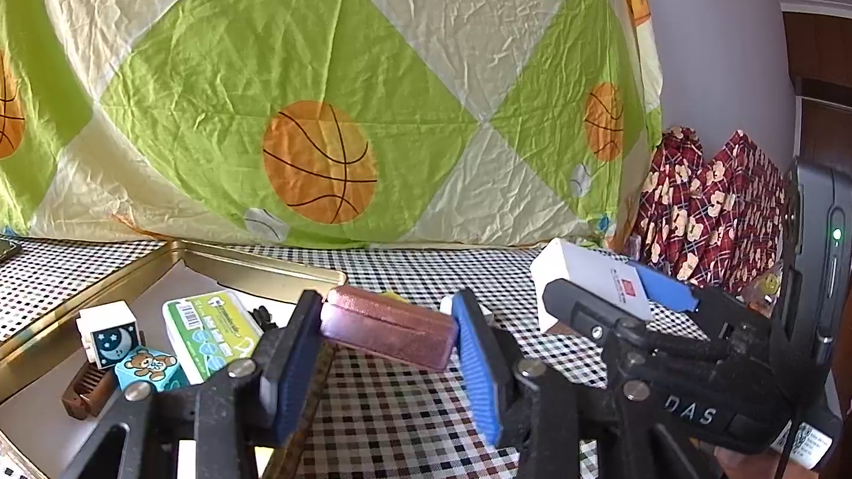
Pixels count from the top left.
Prompt: To set a cup down as far from the blue bear block seen at 149,365 as possible, which side of the image should it go on, right or left?
Response: right

Prompt: Pulling the blue bear block seen at 149,365 to centre it in the picture: is the trailing edge its right or left side?
Response: left

